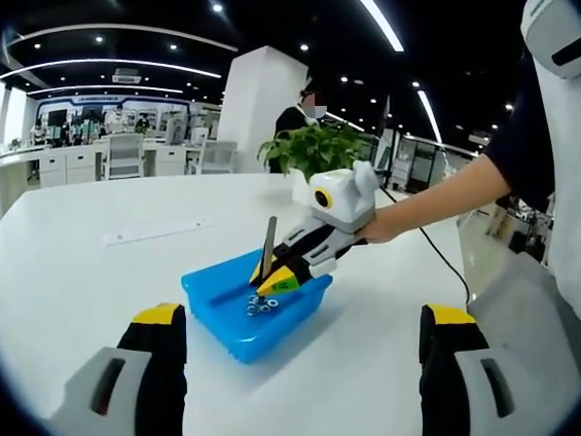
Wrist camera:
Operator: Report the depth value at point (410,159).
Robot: 4940 mm
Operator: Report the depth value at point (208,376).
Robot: 163 mm
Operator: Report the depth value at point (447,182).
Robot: 247 mm
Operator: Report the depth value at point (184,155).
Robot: 2435 mm
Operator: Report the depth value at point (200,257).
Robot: 369 mm
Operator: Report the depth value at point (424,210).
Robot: 261 mm
